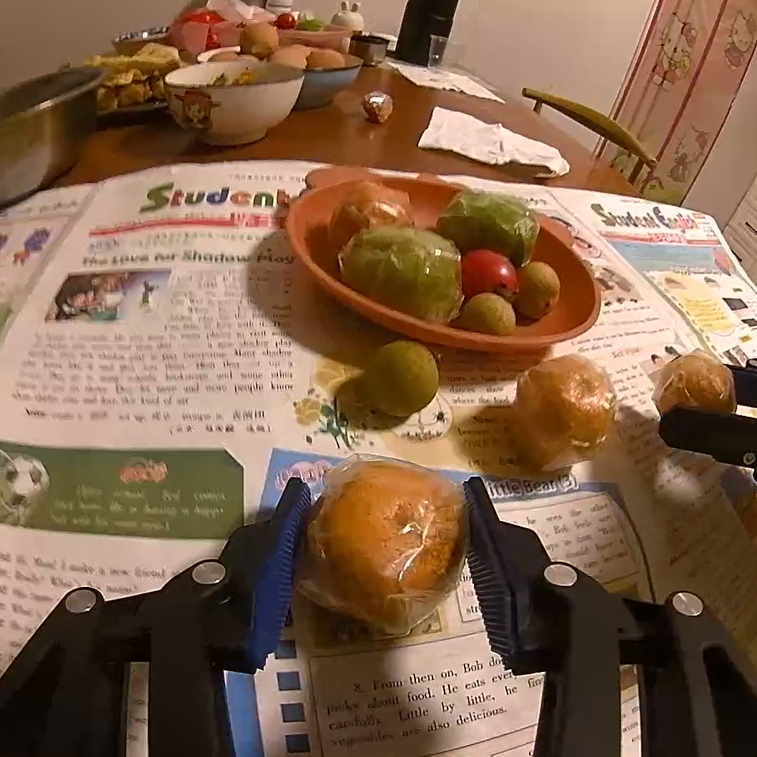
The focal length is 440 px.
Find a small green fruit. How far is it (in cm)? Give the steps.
Location: (400, 379)
Opposite edges: (367, 395), (435, 361)
Size in pixels = √((435 − 367)² + (395 − 361)²) = 76 px
True size ≈ 2.7 cm
Distance from the camera = focal length × true size ÷ size in pixels = 440 × 2.7 ÷ 76 = 15.6 cm
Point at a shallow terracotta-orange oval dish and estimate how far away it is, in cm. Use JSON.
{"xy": [579, 304], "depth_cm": 20.5}
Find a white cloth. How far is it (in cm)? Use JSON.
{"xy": [452, 131], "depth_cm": 40.8}
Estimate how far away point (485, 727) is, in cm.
9.7
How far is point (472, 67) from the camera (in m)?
1.093
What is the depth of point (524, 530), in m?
0.093
